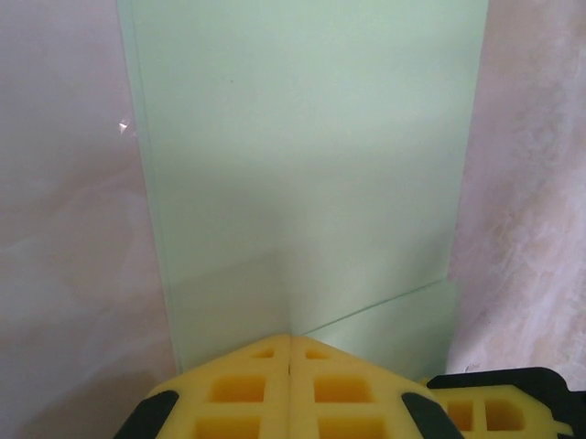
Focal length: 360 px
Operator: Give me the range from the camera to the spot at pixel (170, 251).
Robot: 7.0cm
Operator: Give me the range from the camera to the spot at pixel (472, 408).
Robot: 9.5cm
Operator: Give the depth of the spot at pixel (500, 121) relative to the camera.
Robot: 12.4cm
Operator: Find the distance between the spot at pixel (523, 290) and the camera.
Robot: 17.7cm
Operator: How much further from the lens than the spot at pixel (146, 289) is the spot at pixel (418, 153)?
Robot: 3.4cm
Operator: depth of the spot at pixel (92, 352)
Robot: 6.6cm
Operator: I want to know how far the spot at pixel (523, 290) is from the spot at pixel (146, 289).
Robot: 18.1cm
